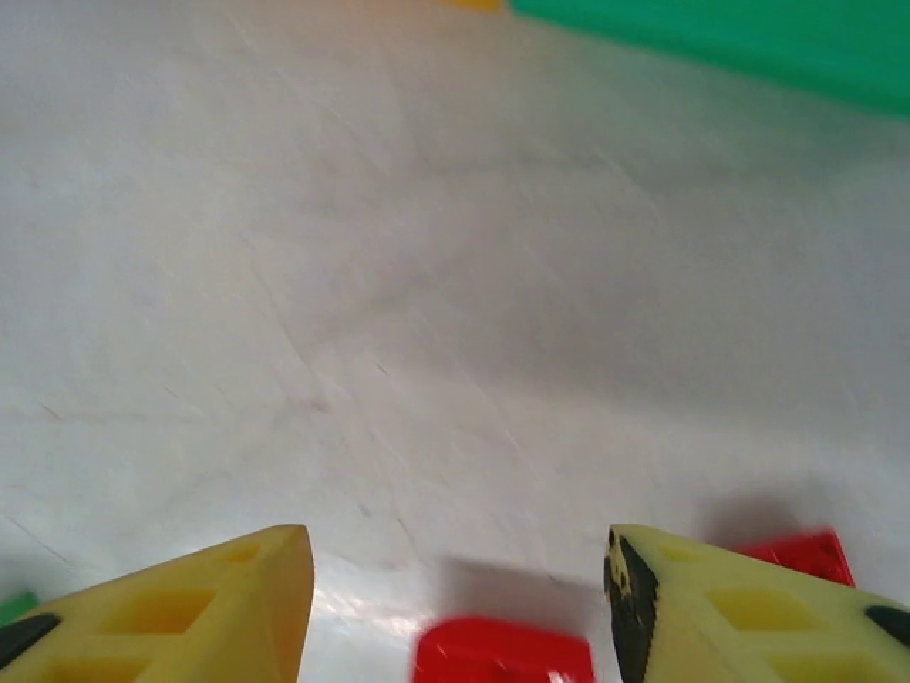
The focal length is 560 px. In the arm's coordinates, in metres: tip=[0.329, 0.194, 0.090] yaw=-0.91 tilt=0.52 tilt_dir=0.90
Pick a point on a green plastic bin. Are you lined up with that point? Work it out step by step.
Green plastic bin: pixel (842, 49)
Going straight down, the gripper lands at: (490, 471)
Gap right in the picture: about 0.081 m
Gap up in the picture: about 0.099 m
Picture right, in the arm's axes = (cos(yaw), sin(yaw)) = (cos(-0.91), sin(-0.91)) = (0.614, -0.790)
Picture up, in the arm's axes = (-sin(yaw), cos(yaw)) = (0.790, 0.614)
Move = gap right * picture right + gap up * picture up = 0.081 * (0.614, -0.790) + 0.099 * (0.790, 0.614) = (0.128, -0.003) m
New position = tip + move = (0.329, 0.194) + (0.128, -0.003) = (0.457, 0.191) m
Length of the move = sqrt(0.128^2 + (-0.003)^2) = 0.128 m
Lined up (within 0.02 m)? 0.128 >= 0.02, so no
